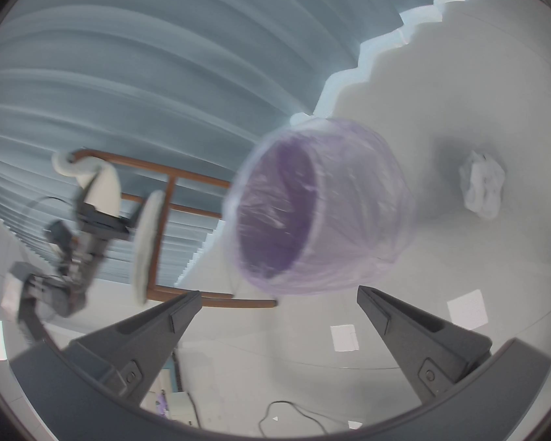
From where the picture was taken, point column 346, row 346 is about 33.1 cm away.
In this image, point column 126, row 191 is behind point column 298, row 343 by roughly 19.2 cm.
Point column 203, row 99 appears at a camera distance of 44.4 cm.
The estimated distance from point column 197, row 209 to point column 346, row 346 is 85.4 cm.
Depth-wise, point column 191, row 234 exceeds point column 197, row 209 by 34.6 cm.
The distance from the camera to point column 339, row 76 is 46.0 cm.
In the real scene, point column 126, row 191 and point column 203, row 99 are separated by 57.5 cm, point to point.
